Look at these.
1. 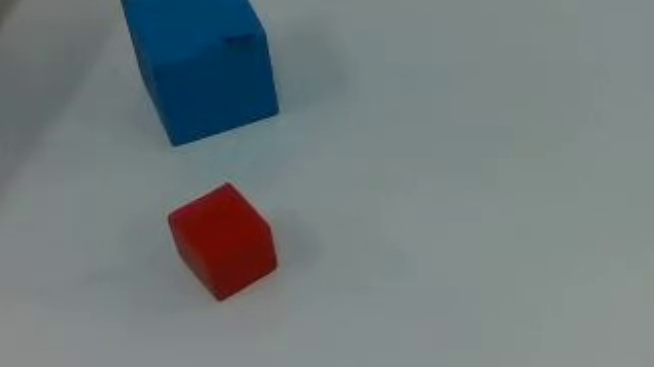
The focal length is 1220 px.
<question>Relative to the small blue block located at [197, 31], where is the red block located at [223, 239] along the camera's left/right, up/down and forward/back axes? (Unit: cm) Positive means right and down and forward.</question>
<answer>(1.7, 8.5, -4.0)</answer>
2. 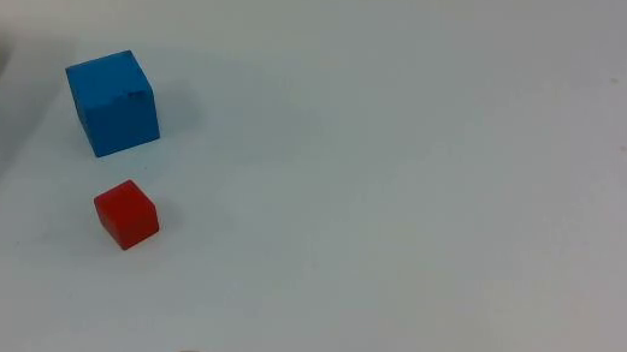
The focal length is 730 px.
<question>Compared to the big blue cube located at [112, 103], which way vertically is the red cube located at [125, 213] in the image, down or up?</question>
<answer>down</answer>
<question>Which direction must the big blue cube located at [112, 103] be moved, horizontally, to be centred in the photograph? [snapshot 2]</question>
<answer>right</answer>
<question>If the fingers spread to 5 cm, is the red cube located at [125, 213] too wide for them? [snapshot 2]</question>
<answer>No.</answer>
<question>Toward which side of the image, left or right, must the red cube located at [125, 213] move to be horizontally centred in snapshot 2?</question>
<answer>right</answer>
